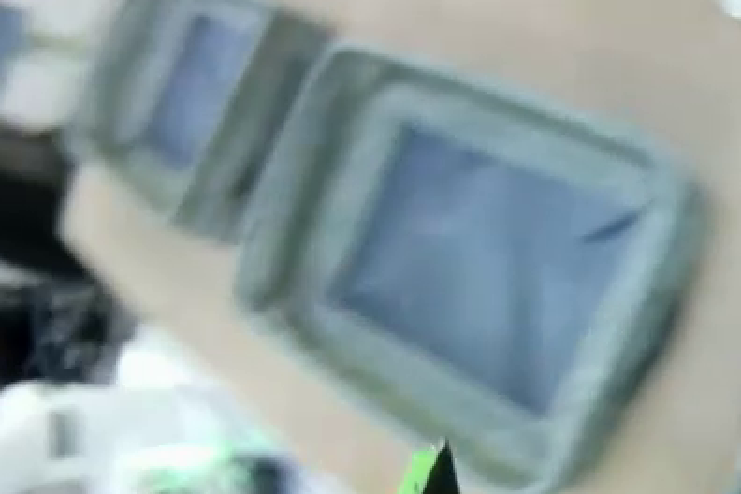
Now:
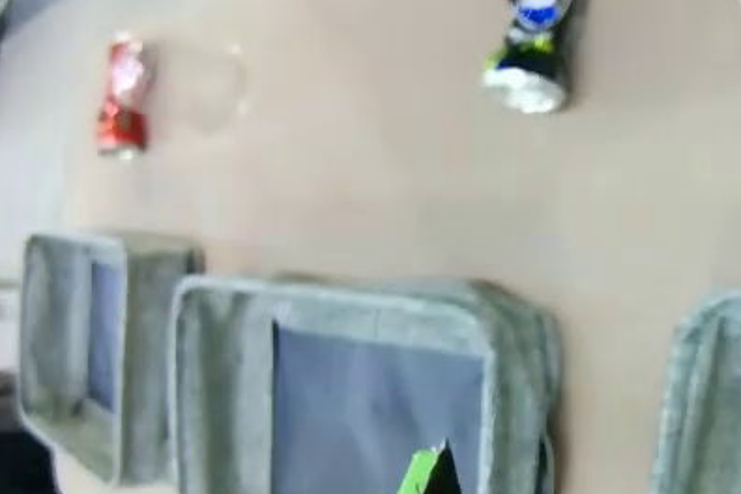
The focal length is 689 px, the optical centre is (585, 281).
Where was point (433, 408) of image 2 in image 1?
[556, 243]
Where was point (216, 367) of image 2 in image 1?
[330, 138]
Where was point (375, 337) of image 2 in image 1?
[517, 159]
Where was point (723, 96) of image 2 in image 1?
out of view
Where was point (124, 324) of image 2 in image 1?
[246, 66]
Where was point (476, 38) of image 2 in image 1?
out of view
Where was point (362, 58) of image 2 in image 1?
out of view
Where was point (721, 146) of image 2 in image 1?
out of view
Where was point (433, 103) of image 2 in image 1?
out of view
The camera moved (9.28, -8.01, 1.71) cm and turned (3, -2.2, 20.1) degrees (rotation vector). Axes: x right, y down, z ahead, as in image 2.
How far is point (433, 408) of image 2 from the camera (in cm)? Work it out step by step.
Same point in image 1: (556, 243)
Lens distortion: small
Without the rotation = (556, 243) rotated by (-3, 2.2, -20.1) degrees = (577, 286)
Shift in x = 577 - 433 = 144 px
Pixels from centre = 577 - 585 = -8 px
Depth = (focal length × move right - pixels from centre × move ahead) / shift = (689 × 9.28 - (-8) × 1.71) / 144 = (6393.92 - (-13.68)) / 144 = 6407.6 / 144 = 44.5 cm
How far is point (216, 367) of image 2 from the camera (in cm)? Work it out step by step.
Same point in image 1: (330, 138)
Lens distortion: too large to triangulate
Estimated depth ≈ 47.9 cm
